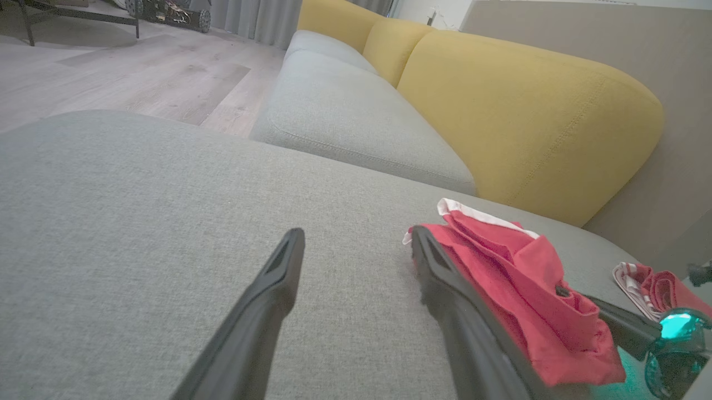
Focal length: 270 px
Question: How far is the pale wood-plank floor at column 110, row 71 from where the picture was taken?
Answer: 1.239 m.

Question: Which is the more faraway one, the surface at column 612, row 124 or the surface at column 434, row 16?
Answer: The surface at column 434, row 16.

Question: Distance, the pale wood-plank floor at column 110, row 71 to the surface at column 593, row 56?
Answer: 1.984 m.

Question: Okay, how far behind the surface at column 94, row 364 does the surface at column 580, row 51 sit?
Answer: 0.738 m.

